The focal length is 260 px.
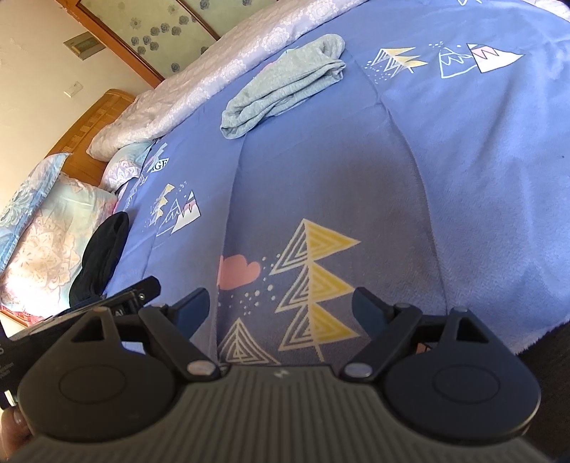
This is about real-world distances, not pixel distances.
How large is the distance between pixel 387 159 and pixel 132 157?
1150mm

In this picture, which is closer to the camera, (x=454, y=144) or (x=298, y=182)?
(x=454, y=144)

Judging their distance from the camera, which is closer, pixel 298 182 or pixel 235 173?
pixel 298 182

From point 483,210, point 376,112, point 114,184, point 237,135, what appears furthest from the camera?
point 114,184

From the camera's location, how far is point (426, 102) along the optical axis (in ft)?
0.890

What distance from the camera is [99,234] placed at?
2.324 ft

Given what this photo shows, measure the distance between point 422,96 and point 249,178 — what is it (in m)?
0.289

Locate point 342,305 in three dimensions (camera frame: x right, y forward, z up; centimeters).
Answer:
(5.1, 21.0, -6.2)

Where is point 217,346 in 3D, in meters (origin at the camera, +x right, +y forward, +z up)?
(-0.066, 0.260, -0.124)

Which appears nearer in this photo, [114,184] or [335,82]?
[335,82]

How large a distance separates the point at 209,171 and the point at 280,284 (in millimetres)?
359

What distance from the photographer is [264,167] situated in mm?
413

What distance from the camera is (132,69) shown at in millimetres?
1890

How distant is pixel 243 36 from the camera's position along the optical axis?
1.013 metres

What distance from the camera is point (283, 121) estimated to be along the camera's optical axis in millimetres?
457

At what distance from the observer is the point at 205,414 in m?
0.042

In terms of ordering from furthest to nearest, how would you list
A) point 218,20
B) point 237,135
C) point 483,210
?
point 218,20 > point 237,135 > point 483,210

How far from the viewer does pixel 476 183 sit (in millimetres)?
186

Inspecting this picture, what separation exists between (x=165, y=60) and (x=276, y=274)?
8.304ft

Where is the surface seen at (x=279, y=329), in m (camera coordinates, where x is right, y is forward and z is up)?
(0.000, 0.231, -0.090)

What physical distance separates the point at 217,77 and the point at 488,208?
0.983 meters

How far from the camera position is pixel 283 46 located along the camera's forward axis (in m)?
0.766

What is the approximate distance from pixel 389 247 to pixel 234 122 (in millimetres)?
417
